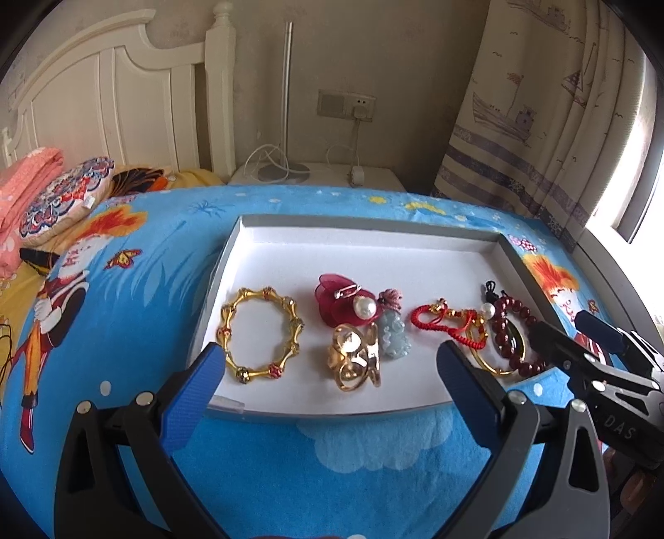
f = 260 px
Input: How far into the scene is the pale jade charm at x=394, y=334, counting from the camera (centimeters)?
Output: About 17.1 centimeters.
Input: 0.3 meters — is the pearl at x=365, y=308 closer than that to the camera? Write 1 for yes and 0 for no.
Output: 1
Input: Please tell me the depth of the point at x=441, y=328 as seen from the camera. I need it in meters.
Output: It's about 0.177 meters away.
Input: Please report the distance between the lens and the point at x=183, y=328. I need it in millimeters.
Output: Around 168 millimeters.
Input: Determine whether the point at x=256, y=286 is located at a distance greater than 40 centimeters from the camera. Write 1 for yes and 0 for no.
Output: 0
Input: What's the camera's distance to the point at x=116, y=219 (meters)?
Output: Depth: 0.249 meters.
